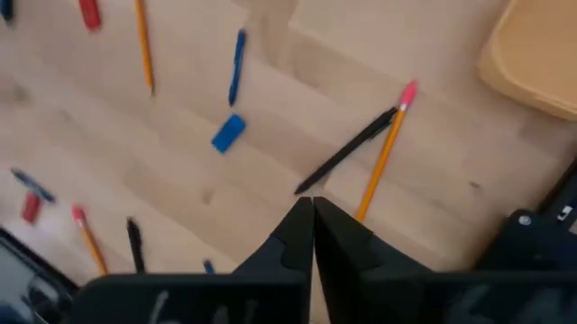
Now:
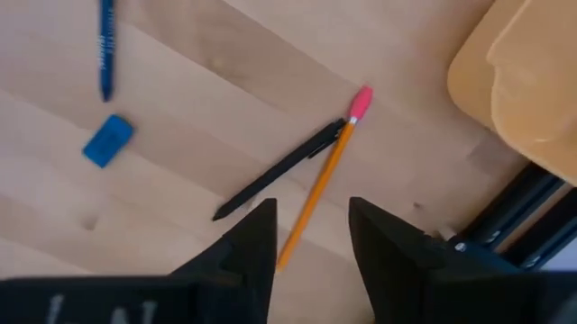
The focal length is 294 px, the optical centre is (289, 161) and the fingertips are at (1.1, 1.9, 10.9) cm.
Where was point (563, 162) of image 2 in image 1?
out of view
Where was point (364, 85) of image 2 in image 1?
[411, 80]
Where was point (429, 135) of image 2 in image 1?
[474, 117]
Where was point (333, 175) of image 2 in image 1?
[390, 155]
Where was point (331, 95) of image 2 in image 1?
[384, 90]
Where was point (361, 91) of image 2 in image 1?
[409, 84]
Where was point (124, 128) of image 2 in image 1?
[240, 123]
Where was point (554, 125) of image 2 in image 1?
out of view
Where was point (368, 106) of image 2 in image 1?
[414, 95]
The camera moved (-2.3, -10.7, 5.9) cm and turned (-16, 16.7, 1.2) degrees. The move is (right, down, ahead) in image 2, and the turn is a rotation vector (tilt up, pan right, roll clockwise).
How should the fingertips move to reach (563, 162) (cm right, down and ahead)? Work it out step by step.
In image 1: out of view, so can't triangulate
Depth ≈ 20.8 cm
Right of the camera ≈ 19.7 cm
Down from the camera ≈ 0.1 cm
From the fingertips = (right, down, depth) − fingertips = (19.7, 0.1, 20.8) − (1.1, 1.9, 10.9) = (18.6, -1.8, 9.9) cm
Would closing now pinch that exact spot? no
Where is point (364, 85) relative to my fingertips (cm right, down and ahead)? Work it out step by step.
In image 1: (411, 80)
Lens distortion: small
Corrected for the turn = (411, 80) rotated by (16, -16.7, -1.2) degrees = (325, -10)
Disparity in y = -10 − 85 = -95 px
Pixels from centre = -10 − 161 = -171 px
Depth = (focal length × move down − pixels from centre × move ahead) ÷ disparity = (294 × (-10.7) − (-171) × 5.9) ÷ (-95) = (-3145.8 − (-1008.9)) ÷ (-95) = -2136.9 ÷ (-95) = 22.5 cm
Right of the camera = (x − centre x) × depth ÷ focal length = (364 − 289) × 22.5 ÷ 294 = 5.7 cm
Down from the camera = (y − centre y) × depth ÷ focal length = (85 − 161) × 22.5 ÷ 294 = -5.8 cm
From the fingertips = (right, down, depth) − fingertips = (5.7, -5.8, 22.5) − (1.1, 1.9, 10.9) = (4.6, -7.7, 11.6) cm
Would closing now pinch that exact spot? no
